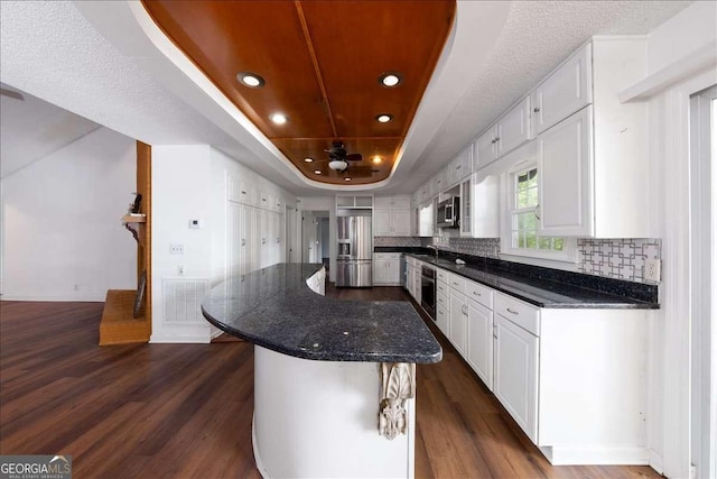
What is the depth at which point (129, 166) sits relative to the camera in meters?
5.38

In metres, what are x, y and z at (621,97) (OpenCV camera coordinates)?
(1.45, -0.79, 1.49)

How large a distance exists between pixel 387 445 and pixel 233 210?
11.4 feet

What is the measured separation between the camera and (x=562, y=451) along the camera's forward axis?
59.4 inches

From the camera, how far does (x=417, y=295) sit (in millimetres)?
4812

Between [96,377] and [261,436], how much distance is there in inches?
84.4

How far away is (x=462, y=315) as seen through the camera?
2.60 meters

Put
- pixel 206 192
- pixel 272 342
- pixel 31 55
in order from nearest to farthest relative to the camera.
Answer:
1. pixel 272 342
2. pixel 31 55
3. pixel 206 192

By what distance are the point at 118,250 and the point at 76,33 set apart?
531cm

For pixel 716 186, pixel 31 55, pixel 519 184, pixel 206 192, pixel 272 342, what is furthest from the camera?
pixel 206 192

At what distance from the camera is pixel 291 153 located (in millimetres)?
3926

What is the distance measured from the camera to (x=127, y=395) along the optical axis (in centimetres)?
217

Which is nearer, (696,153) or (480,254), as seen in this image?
(696,153)

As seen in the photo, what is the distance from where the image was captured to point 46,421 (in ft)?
6.06

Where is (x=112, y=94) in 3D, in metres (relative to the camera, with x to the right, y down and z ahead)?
(-1.93, -1.13, 2.11)

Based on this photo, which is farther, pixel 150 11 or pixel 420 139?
pixel 420 139

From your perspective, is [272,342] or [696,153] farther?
[696,153]

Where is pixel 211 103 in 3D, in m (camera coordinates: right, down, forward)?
(-1.13, -1.04, 2.06)

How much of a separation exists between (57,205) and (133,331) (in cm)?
424

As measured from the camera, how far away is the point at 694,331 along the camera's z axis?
1.31 m

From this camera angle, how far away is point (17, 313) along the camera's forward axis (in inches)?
177

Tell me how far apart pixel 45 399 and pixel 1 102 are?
4734mm

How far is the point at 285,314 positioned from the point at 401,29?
162cm
